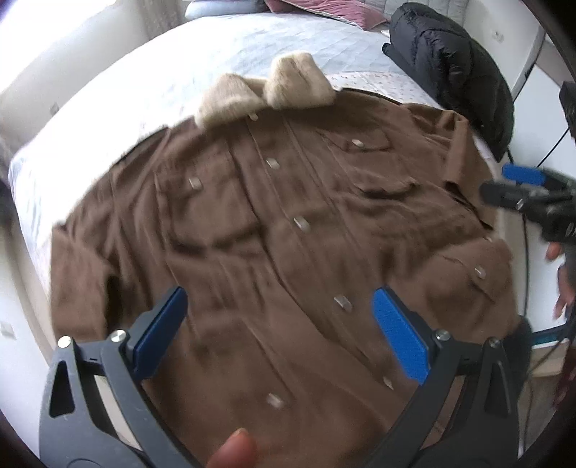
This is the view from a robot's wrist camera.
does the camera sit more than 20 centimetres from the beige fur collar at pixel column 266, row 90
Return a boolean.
True

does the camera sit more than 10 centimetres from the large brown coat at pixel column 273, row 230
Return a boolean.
True

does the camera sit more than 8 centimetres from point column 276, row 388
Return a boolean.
True

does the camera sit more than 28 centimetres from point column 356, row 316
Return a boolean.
False

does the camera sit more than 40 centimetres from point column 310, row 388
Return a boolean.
False

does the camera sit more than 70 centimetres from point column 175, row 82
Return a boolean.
False

